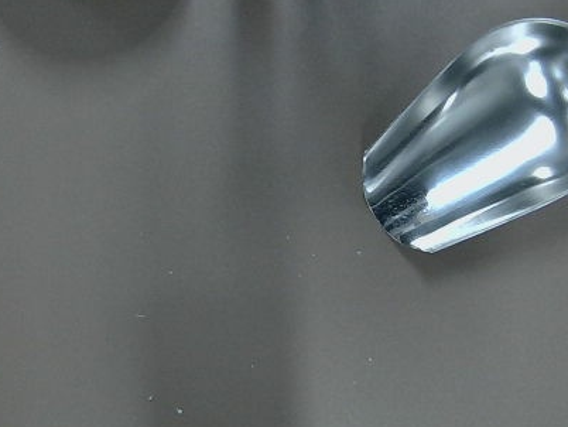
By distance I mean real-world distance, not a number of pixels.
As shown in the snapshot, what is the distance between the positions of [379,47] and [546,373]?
0.216 m

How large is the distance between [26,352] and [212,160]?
16.4 cm

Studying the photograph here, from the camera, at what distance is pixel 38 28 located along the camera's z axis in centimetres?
42.6

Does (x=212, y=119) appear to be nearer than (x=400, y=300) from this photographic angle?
No

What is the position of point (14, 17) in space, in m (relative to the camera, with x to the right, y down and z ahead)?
(-0.173, -0.125, 0.429)

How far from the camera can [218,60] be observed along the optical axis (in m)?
0.410

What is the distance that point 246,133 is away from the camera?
40.3 cm

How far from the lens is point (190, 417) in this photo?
384 millimetres

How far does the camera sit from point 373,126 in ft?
1.297

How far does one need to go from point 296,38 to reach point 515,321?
0.702 feet

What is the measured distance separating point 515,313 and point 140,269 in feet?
0.732

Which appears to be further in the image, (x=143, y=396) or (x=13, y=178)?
(x=13, y=178)

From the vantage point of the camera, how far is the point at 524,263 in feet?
1.228

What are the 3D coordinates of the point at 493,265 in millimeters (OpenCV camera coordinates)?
(122, 30, 376)

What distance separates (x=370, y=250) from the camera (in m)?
0.386

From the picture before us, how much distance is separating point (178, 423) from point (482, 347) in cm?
18.3

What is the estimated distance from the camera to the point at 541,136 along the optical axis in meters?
0.365

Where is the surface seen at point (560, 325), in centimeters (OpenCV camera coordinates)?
(15.8, 6.4, 36.8)

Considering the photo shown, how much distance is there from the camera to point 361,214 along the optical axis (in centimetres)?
38.9

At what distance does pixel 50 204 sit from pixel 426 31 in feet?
0.833
